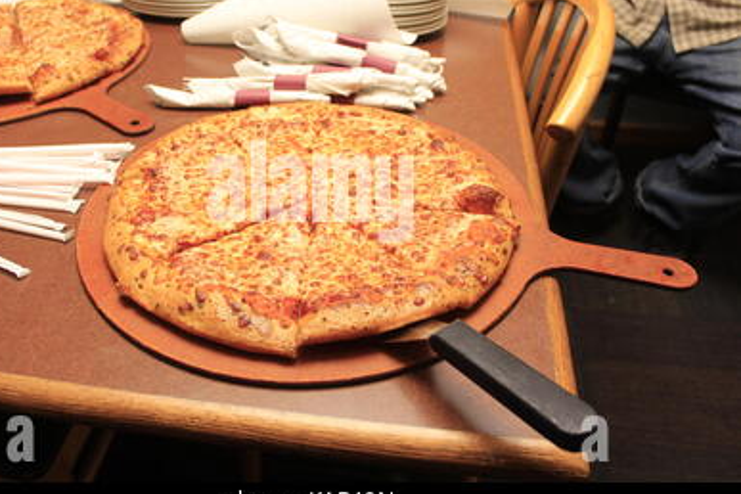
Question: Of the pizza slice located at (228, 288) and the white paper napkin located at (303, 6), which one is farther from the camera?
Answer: The white paper napkin.

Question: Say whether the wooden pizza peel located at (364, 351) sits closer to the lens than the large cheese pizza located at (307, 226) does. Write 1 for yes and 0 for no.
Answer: 1

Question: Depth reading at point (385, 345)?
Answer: 0.691 metres.

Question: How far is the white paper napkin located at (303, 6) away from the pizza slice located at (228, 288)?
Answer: 0.546 metres.

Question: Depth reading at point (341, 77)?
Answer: 1.016 metres.

